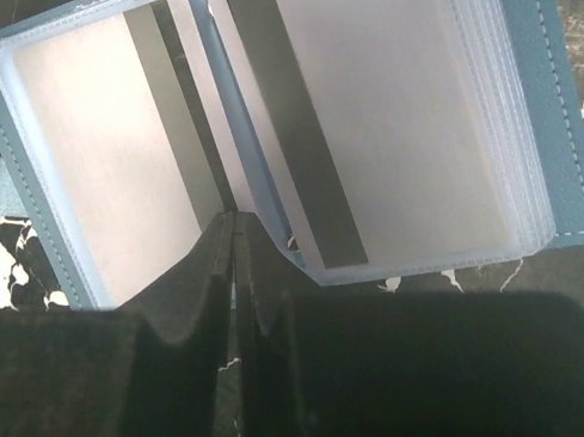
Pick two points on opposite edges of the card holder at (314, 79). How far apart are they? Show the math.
Physical size ≈ 16.0 cm
Edge pixels: (10, 168), (562, 37)
Apparent size = √((562 − 10)² + (168 − 37)²) = 567 px
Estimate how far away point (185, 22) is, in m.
0.146
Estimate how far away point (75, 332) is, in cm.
3.3
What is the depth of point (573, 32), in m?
0.127
